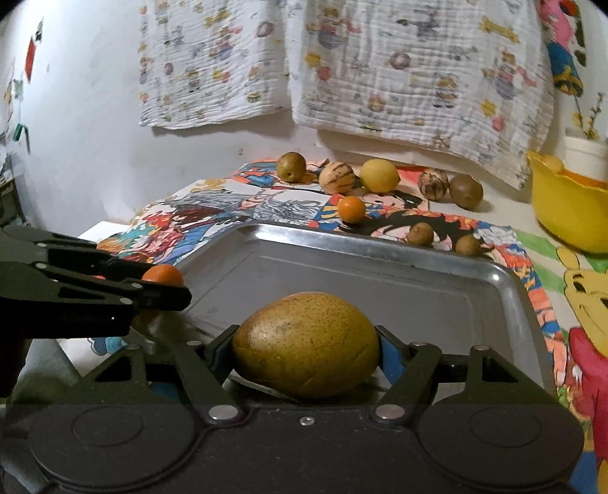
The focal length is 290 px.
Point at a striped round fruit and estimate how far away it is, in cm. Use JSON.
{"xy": [336, 177], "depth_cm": 39.4}
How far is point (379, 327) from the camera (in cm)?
12.6
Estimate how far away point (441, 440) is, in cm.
4.3
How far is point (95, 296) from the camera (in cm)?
11.1
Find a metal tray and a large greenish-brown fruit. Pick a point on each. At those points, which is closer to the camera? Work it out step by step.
Metal tray: at (455, 302), depth ≈ 20.9 cm
Large greenish-brown fruit: at (309, 344), depth ≈ 10.5 cm
Compare the depths: 10.5 < 20.9
Closer to the camera: large greenish-brown fruit
